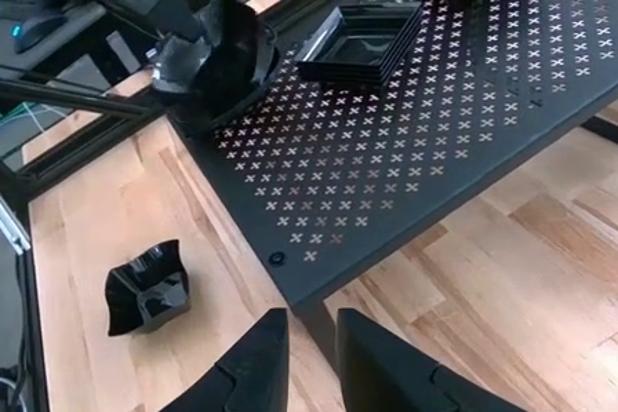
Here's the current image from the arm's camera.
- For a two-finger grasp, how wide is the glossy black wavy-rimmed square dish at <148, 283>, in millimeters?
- 83 millimeters
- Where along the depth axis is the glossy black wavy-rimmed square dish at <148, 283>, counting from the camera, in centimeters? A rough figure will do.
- 44 centimeters
